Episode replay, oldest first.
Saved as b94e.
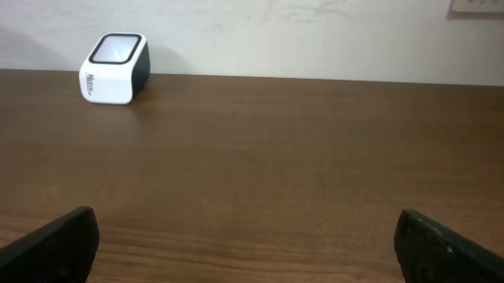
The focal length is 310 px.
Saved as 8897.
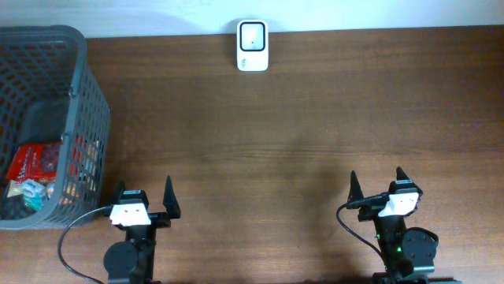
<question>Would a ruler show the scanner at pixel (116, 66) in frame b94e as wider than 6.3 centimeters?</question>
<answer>Yes.</answer>
